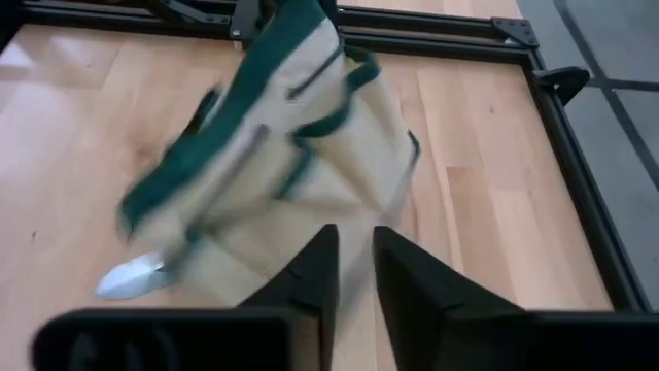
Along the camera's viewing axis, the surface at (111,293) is 12in out.
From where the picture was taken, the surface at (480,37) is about 20in away.
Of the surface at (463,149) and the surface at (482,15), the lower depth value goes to the surface at (463,149).
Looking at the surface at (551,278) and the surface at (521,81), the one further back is the surface at (521,81).
